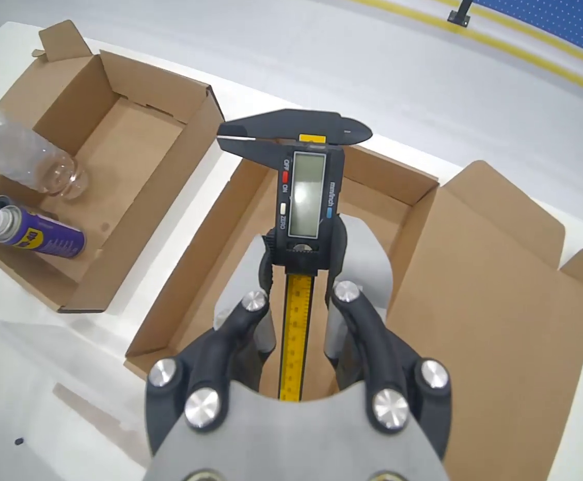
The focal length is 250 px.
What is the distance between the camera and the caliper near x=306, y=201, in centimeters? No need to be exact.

12 cm

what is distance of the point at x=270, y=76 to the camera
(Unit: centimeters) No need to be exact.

146 cm

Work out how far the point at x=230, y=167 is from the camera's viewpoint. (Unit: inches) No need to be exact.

14 in

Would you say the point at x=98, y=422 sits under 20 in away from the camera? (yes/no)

yes

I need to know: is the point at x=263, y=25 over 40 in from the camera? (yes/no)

yes

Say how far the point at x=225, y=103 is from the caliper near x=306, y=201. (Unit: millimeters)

354 mm

